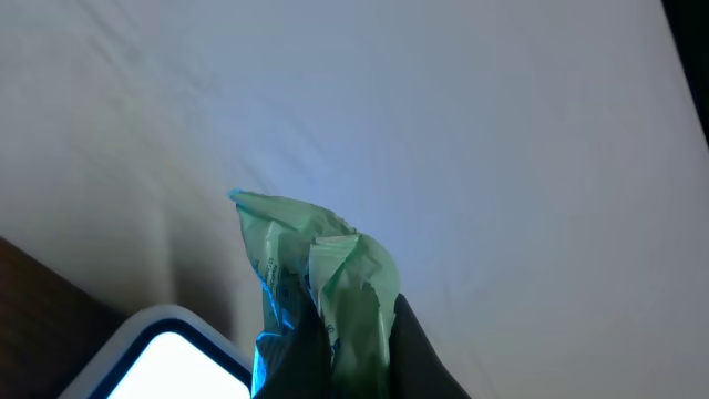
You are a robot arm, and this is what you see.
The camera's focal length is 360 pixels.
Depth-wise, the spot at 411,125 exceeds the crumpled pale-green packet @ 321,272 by 9cm.
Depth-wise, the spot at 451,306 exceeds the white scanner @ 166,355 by 7cm.
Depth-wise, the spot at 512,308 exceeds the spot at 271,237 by 13cm.
